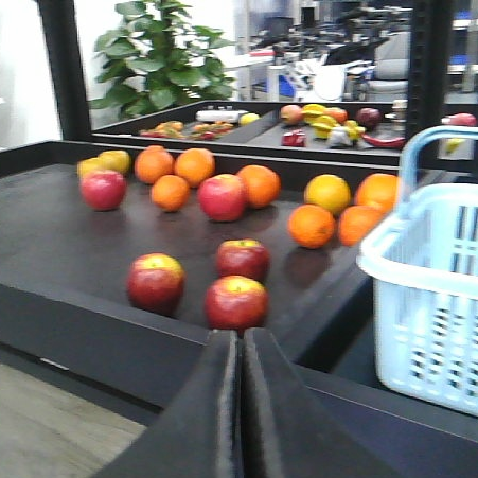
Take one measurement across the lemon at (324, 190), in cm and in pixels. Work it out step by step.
True size ≈ 8.6 cm
Edge pixels: (308, 183), (350, 202)
Size in pixels = √((350 − 308)² + (202 − 183)²) = 46 px
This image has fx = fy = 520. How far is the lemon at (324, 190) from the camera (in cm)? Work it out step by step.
Depth = focal length × true size ÷ size in pixels = 520 × 8.6 ÷ 46 = 97.2 cm
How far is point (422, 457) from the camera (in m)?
0.40
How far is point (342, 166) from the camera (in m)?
1.13
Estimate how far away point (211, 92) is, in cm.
302.8
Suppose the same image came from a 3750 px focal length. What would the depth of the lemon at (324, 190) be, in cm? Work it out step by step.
Depth = focal length × true size ÷ size in pixels = 3750 × 8.6 ÷ 46 = 701.1 cm
